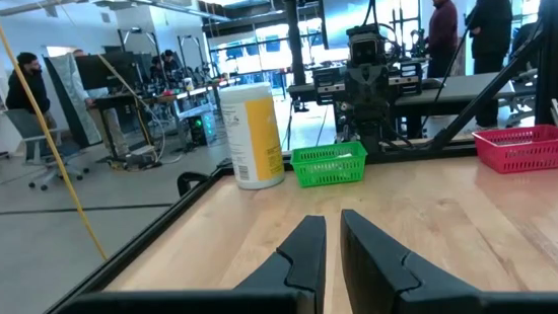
Between the surface at column 2, row 135 and the surface at column 320, row 212, the nearer to the camera turns out to be the surface at column 320, row 212.
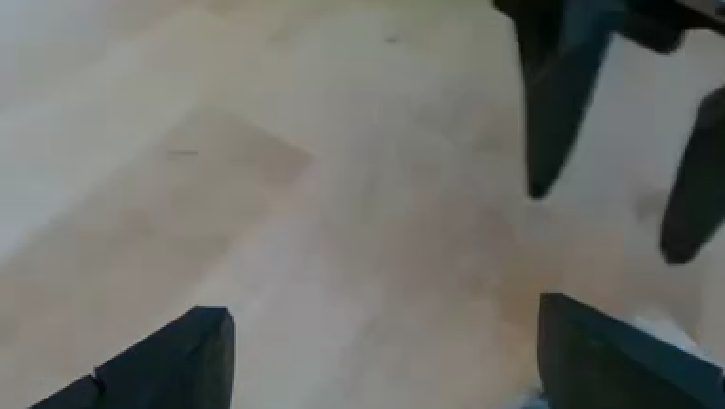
Between the surface at column 408, row 151 and the surface at column 292, row 257, the nearer to the camera turns out to be the surface at column 292, row 257.
